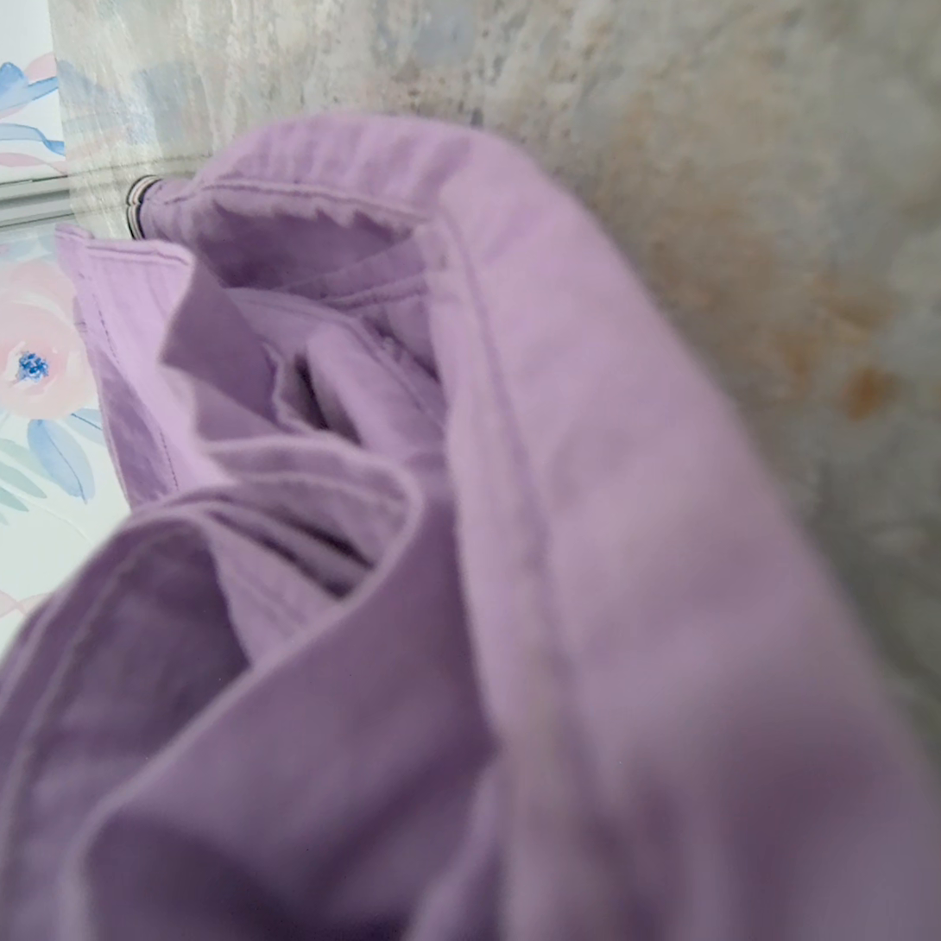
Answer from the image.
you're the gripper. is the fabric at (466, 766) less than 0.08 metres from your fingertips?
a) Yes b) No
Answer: a
